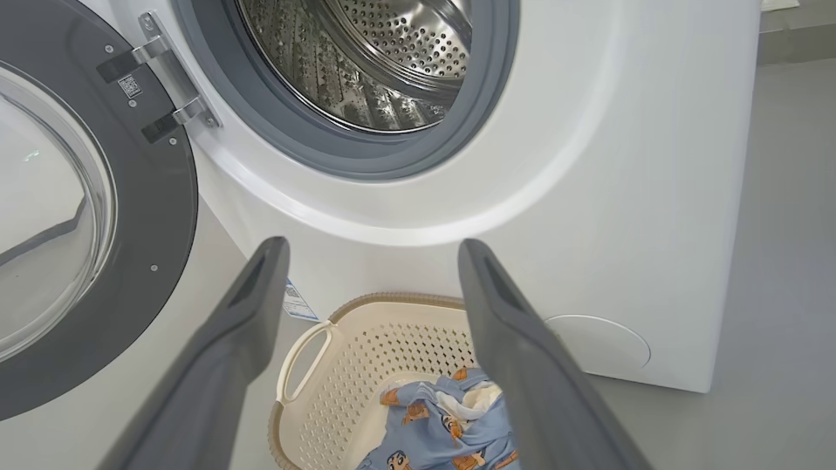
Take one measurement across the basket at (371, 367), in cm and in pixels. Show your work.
Physical size ~ 25.0 cm
Edge pixels: (277, 464), (440, 297)
Apparent size = sqrt((440 - 277)**2 + (464 - 297)**2) = 233 px
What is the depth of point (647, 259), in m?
0.357
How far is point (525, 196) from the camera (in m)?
0.380
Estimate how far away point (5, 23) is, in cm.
38.4
